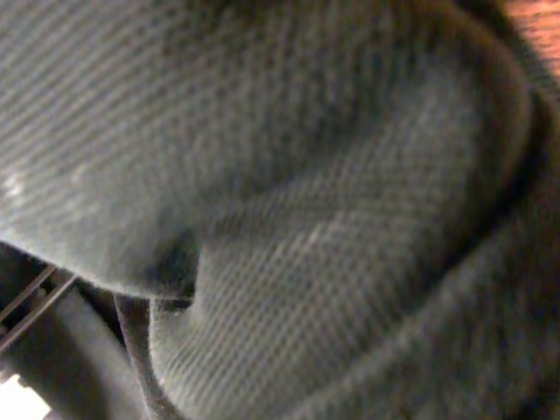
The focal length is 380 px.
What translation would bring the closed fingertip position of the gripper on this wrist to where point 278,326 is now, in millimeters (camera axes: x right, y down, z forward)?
(1, -16, -36)

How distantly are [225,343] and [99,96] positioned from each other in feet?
0.141

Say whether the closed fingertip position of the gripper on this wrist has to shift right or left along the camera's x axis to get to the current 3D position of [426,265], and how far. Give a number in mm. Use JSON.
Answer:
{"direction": "right", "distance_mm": 23}

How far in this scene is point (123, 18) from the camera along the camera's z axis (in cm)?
5.1

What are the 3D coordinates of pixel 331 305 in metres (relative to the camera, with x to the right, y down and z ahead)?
(0.008, 0.014, 0.057)

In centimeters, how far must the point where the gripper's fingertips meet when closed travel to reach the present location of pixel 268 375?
3.8

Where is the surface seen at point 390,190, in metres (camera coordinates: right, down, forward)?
(0.016, -0.003, 0.056)

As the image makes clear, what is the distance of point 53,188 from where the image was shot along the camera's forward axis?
0.199 ft

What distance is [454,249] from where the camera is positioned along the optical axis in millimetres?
54

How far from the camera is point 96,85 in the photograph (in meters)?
0.055

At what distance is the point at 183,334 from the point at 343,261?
0.102 ft

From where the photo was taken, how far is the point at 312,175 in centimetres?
5.9

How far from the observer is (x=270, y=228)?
6.1 cm

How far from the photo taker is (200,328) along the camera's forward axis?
0.210 ft

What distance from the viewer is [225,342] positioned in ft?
0.201

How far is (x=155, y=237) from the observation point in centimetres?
6.4

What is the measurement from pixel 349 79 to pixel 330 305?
0.033 m

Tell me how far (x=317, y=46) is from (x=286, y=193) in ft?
0.072

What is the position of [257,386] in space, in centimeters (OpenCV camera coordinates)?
(-0.4, 2.7, 5.8)

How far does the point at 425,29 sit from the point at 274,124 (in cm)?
2.5

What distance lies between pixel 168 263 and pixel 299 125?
3.3cm
